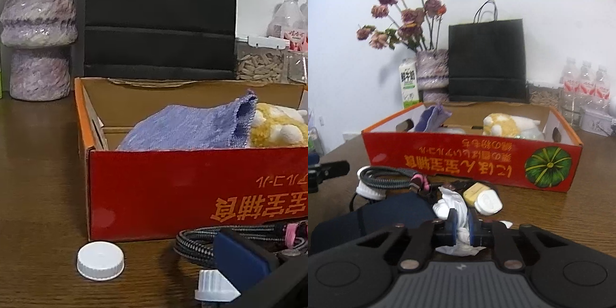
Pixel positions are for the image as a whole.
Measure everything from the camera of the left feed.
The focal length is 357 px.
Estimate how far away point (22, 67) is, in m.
0.59
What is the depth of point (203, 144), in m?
0.28
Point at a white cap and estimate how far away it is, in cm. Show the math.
Pixel: (100, 260)
Opposite edges: (76, 261), (124, 261)
Span in the image = 124 - 76 = 48 px
Actual span ≈ 3.0 cm
Distance = focal length × actual span / span in the image = 357 × 3.0 / 48 = 22.3 cm
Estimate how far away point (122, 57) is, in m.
0.58
